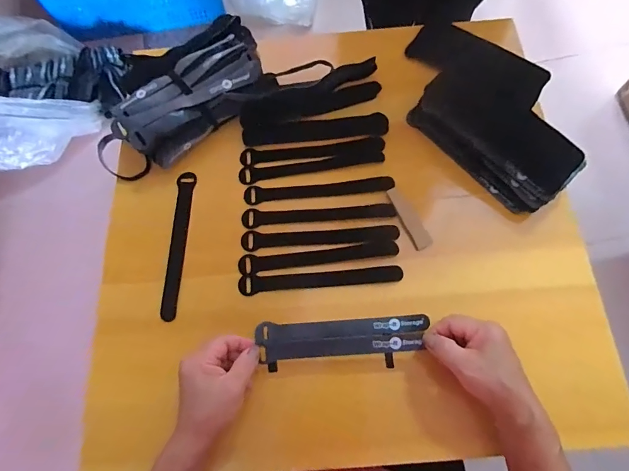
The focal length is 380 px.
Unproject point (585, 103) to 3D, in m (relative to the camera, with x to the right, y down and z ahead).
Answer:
(0.977, -0.476, 1.349)

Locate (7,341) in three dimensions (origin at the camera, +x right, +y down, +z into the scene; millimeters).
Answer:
(-830, 288, 1025)

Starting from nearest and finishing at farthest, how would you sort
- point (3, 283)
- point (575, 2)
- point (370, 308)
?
point (370, 308) → point (3, 283) → point (575, 2)

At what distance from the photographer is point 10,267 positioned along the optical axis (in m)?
1.038

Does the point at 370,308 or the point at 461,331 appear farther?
the point at 370,308

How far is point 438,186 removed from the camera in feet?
1.623

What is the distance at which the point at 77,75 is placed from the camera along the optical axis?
1.091 metres

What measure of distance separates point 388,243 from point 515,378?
19.9 centimetres

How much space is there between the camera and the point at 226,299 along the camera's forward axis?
0.496 meters

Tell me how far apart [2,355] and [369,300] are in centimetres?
109.2

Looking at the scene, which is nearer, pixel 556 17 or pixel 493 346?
pixel 493 346

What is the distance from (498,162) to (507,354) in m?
0.236

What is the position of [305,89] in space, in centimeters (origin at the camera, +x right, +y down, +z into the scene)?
(-1.2, -20.4, 52.6)

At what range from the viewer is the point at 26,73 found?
1119 mm

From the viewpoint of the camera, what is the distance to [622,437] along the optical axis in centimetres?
39.6

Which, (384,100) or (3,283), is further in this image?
(3,283)

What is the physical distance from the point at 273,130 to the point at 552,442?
468mm

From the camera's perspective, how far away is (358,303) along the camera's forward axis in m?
0.453

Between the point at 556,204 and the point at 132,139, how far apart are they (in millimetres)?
551

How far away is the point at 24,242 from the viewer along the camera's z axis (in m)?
1.063

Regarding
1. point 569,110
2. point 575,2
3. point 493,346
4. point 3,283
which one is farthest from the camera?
point 575,2

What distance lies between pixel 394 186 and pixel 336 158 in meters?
0.089

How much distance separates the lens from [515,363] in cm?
35.5
